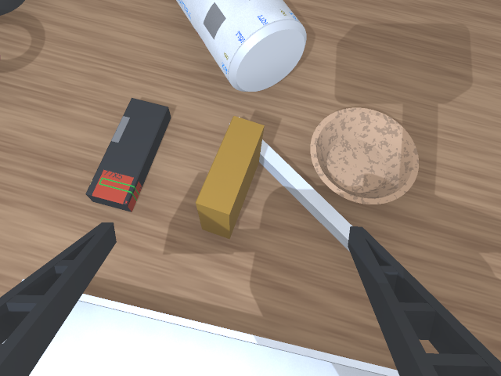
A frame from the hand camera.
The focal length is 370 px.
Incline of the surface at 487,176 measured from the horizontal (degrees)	0
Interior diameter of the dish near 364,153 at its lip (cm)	6.8
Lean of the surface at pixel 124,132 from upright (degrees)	90
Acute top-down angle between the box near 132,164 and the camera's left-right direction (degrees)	75
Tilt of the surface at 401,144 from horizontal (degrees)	57
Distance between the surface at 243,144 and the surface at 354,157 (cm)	9.8
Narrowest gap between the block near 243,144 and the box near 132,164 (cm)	5.0
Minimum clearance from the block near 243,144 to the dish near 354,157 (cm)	3.4
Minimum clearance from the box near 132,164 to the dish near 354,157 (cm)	10.7
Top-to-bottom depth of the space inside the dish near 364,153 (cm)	1.8
